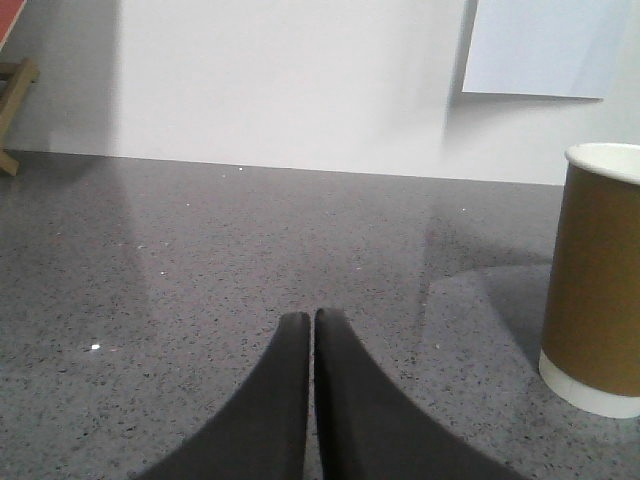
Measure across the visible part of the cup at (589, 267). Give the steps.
Actual size ≈ 14.9 cm
Endpoints: (589, 144), (589, 411)
Apparent size = 411 − 144 = 267 px
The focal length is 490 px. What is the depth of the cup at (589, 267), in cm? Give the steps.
Distance from the camera = focal length × actual size ÷ apparent size = 490 × 14.9 ÷ 267 = 27.3 cm
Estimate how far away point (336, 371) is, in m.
0.088
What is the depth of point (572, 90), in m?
0.584
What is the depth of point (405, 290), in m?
0.369
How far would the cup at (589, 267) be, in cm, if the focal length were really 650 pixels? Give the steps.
Distance from the camera = focal length × actual size ÷ apparent size = 650 × 14.9 ÷ 267 = 36.3 cm
